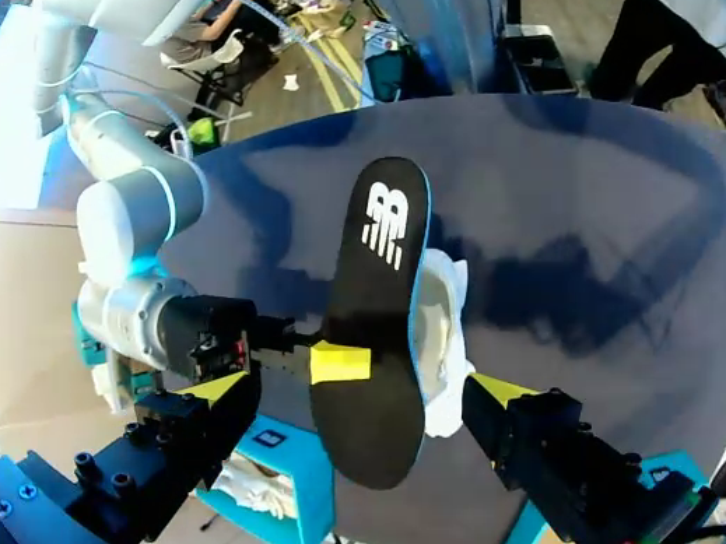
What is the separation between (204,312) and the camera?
205 millimetres

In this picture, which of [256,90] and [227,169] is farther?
[256,90]

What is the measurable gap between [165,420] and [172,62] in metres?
2.038

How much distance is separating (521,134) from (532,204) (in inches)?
4.62

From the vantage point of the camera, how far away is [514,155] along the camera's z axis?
15.56 inches

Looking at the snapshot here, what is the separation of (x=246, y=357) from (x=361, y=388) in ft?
0.281

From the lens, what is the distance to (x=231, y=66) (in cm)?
157.4

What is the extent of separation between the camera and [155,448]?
5.2cm

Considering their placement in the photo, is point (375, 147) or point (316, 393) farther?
point (375, 147)

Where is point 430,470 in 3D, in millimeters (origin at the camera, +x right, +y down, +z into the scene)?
(125, 367, 448)

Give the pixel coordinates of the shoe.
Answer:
(444, 330)

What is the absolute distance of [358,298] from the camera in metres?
0.200

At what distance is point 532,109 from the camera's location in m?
0.375

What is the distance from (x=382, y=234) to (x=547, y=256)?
319mm

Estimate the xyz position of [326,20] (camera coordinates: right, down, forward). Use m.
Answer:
(-0.207, -1.464, 1.250)

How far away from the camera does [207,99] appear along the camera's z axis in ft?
5.994

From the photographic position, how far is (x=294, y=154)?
559 mm

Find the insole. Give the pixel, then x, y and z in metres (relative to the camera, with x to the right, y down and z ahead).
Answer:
(376,301), at (0.009, 0.019, 0.195)

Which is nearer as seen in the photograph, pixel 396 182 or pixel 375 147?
pixel 396 182
